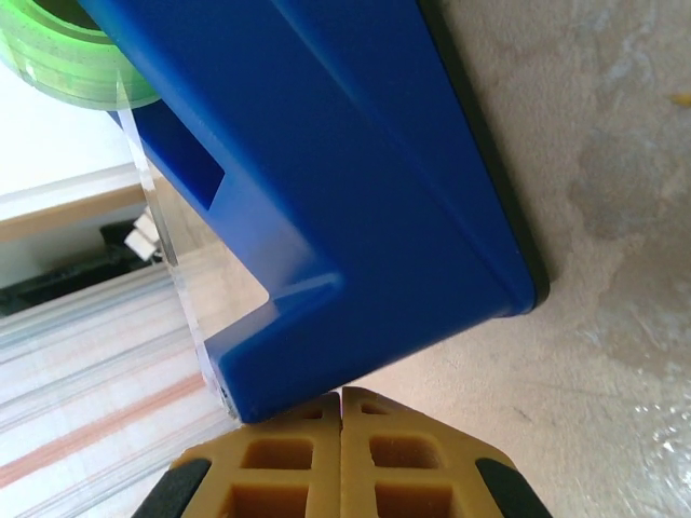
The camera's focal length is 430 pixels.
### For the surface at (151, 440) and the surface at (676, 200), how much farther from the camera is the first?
Something like 75.7 centimetres.

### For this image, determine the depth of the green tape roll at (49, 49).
Looks like 7.5 centimetres.

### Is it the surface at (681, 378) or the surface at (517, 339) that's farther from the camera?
The surface at (517, 339) is more distant.

